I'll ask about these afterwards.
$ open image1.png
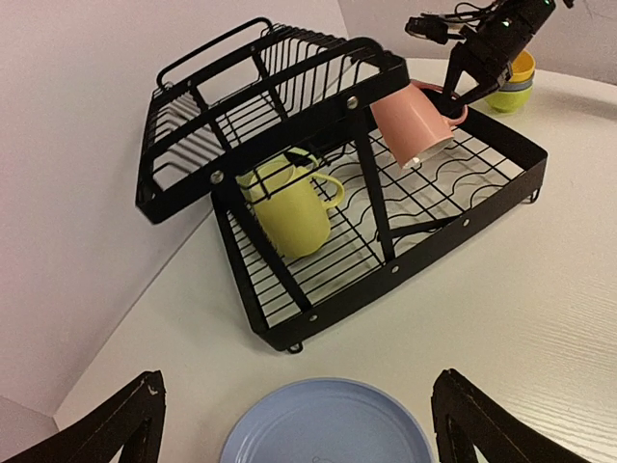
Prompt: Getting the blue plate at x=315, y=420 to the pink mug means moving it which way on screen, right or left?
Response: right

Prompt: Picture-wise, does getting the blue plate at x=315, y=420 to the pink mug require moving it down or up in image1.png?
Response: up

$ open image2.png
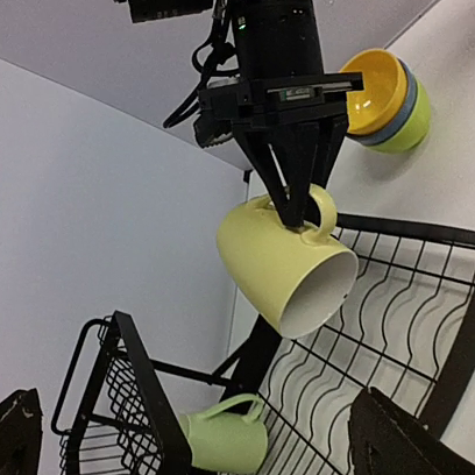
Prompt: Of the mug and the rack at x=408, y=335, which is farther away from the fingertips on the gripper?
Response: rack

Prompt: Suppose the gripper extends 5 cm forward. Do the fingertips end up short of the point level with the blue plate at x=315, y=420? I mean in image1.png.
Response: yes

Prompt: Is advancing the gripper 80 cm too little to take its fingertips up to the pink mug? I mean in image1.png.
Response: no

